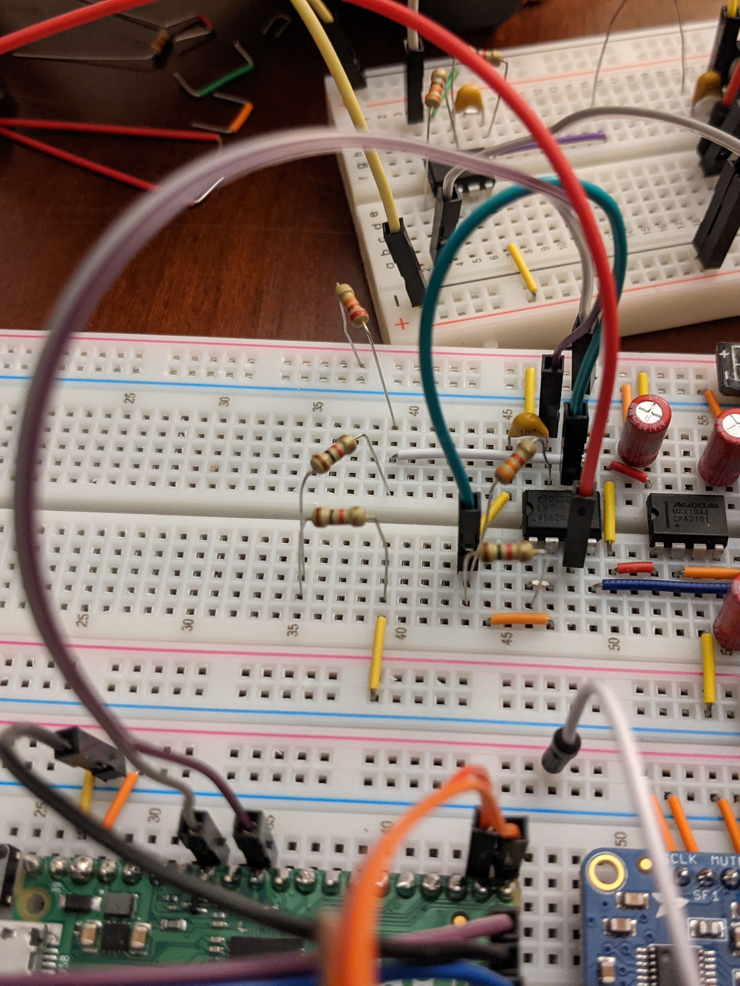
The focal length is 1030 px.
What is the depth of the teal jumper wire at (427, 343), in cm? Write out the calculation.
Edges: (608, 192), (439, 443)
Physical size ≈ 3.2 cm
Size in the image = √((608 − 439)² + (443 − 192)²) = 303 px
Depth = focal length × physical size / size in the image = 1030 × 3.2 / 303 = 10.9 cm
